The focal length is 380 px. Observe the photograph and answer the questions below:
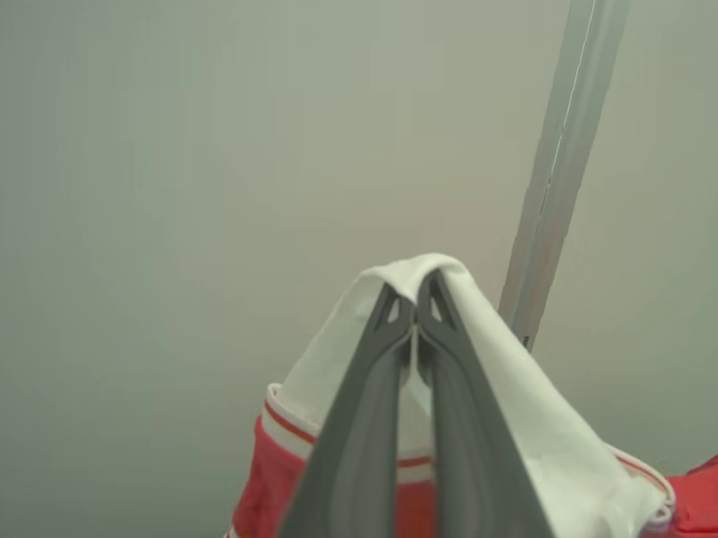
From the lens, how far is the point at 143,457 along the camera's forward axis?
0.554 metres

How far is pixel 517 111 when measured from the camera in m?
0.420

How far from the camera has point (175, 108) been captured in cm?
39.3

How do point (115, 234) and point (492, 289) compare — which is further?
point (492, 289)

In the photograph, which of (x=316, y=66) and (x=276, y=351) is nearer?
(x=316, y=66)

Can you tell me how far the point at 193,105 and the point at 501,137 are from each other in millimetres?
346

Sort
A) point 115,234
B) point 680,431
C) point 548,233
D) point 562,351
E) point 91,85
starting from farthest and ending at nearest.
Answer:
point 680,431 > point 562,351 > point 548,233 > point 115,234 > point 91,85

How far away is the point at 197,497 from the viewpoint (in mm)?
591

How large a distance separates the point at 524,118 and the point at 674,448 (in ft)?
2.359

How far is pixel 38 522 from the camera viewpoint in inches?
23.07

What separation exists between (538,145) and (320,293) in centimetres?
33.1

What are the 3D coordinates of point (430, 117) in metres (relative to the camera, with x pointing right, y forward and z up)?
(0.082, 0.414, 0.175)

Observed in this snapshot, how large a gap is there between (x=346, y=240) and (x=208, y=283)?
0.174m

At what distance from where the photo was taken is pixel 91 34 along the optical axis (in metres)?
0.363

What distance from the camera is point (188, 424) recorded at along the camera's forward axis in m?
0.539

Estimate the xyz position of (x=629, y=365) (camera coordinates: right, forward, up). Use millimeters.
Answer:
(448, 572, -162)

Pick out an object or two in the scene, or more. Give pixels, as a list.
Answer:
- garment [517, 406]

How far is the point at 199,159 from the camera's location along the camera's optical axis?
412 millimetres
